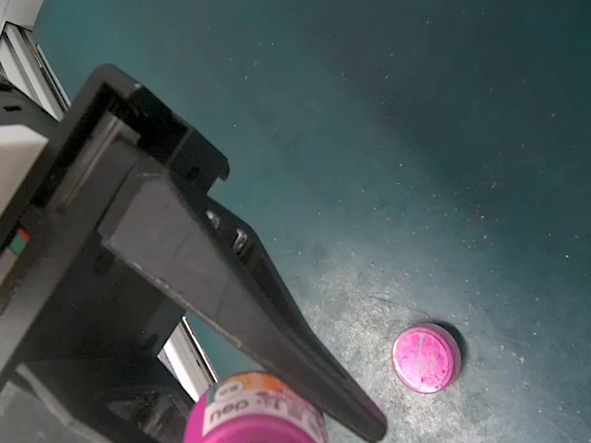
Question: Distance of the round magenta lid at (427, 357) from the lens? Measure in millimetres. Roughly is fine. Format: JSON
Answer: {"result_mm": 257}

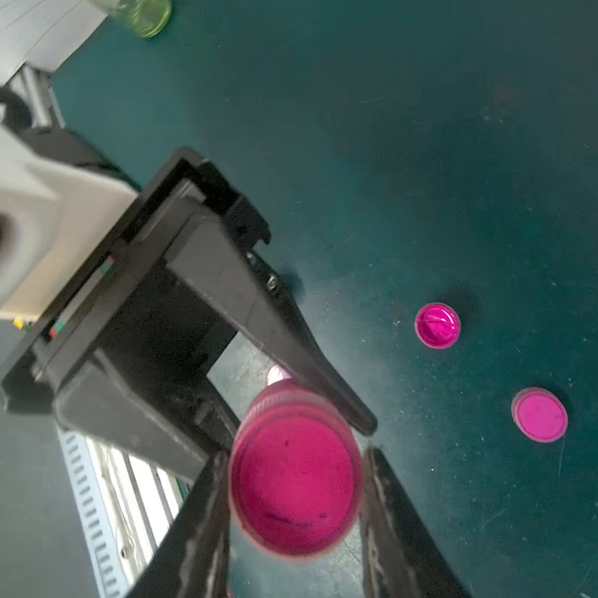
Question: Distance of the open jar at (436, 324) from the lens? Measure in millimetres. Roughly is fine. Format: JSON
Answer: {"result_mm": 296}

